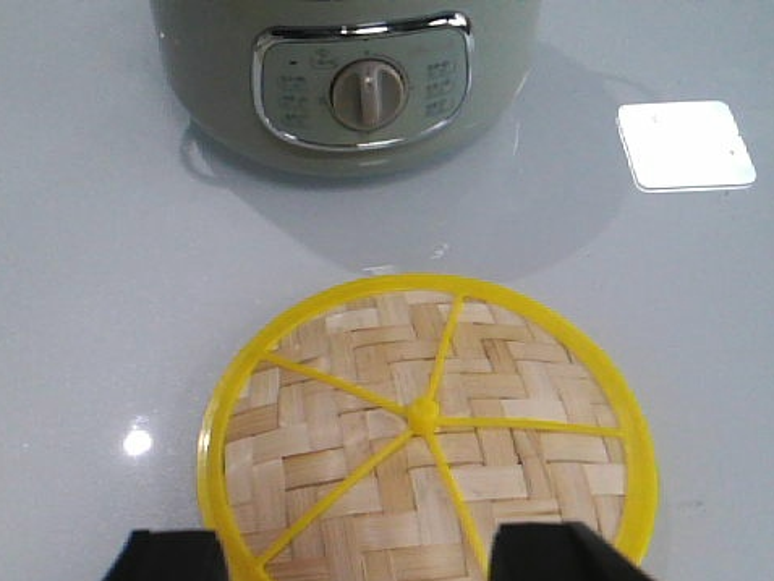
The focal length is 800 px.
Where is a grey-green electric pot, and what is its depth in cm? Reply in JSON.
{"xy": [323, 88], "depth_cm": 43.3}
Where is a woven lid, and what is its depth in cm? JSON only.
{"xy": [410, 413], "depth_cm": 37.5}
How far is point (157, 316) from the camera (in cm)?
46.8
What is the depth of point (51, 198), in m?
0.524
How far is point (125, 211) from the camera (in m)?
0.516
